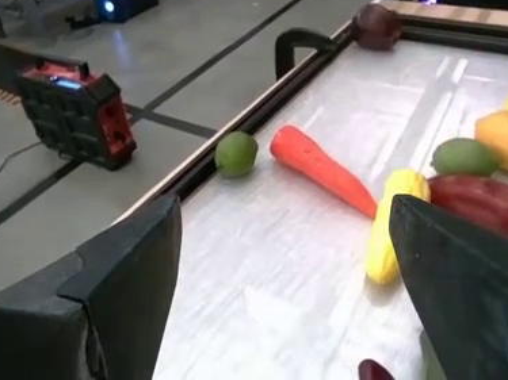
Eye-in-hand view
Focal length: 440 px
the round green fruit at x=236, y=150 how wide 4.5 cm
Compute the depth of the round green fruit at x=236, y=150 in camera coordinates. 48.0 cm
